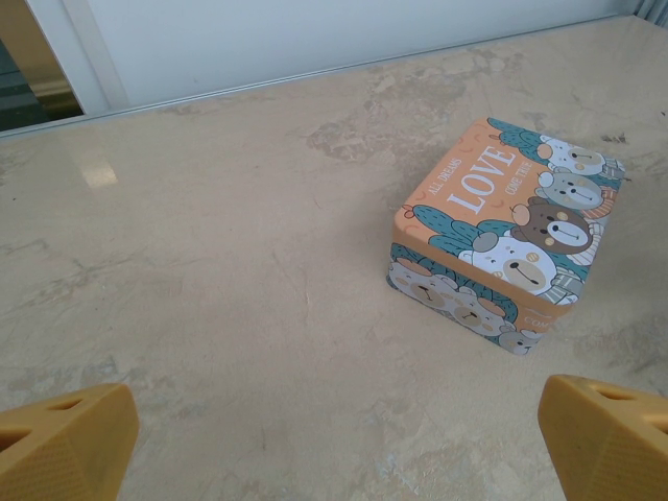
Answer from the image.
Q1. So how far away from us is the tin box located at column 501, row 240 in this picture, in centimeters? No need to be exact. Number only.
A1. 28

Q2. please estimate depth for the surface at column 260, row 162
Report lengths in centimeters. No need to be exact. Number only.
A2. 45

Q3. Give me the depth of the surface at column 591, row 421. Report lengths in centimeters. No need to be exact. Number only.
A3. 8

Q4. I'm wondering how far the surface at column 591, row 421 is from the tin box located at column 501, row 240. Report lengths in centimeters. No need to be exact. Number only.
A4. 22

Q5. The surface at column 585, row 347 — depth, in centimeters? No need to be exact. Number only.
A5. 31

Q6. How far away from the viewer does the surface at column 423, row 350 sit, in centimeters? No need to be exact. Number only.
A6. 31

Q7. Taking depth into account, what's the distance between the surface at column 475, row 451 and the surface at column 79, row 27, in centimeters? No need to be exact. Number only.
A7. 64

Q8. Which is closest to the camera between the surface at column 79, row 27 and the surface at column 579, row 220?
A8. surface at column 579, row 220

